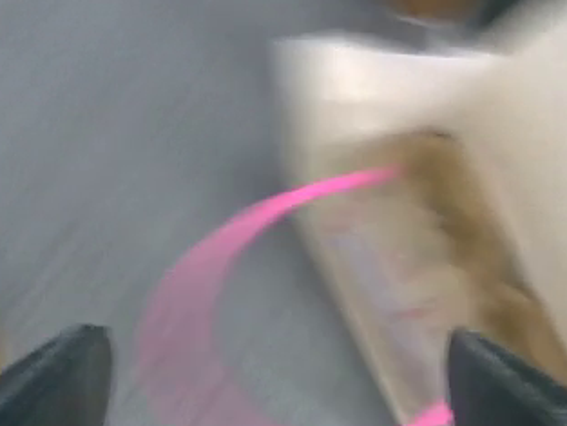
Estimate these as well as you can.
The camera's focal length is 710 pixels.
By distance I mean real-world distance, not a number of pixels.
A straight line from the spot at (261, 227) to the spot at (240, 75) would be 12 cm long.
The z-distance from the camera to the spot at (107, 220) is 52 cm.
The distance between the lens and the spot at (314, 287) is 50 cm.
